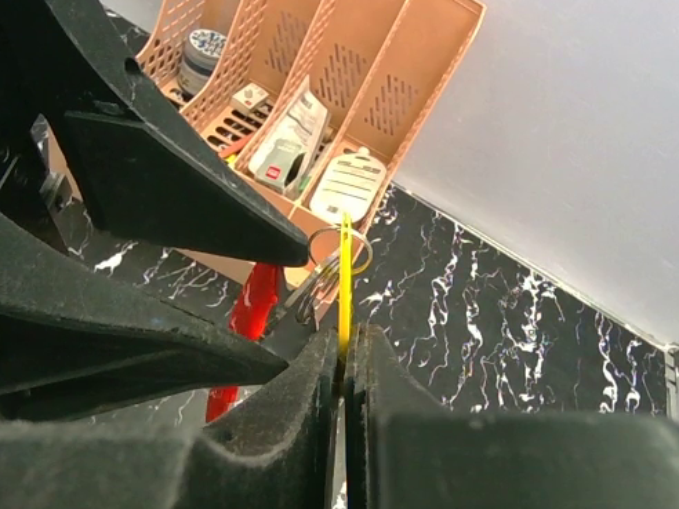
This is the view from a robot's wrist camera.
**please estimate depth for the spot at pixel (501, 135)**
0.739m

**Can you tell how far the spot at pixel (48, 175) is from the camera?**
0.179m

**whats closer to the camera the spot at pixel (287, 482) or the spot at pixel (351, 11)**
the spot at pixel (287, 482)

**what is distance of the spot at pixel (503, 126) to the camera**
0.730m

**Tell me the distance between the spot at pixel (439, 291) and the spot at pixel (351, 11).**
0.370m

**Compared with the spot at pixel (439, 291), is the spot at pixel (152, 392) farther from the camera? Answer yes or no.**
no

